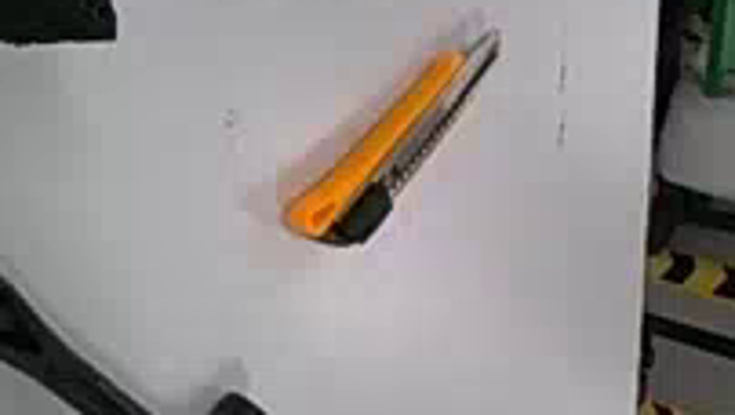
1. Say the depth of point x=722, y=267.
Around 2.620m.
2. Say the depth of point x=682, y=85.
Around 2.519m.
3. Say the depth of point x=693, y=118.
Around 2.451m.
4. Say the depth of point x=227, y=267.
Around 0.316m.
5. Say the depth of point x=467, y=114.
Around 0.417m.
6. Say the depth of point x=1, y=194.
Around 0.244m.
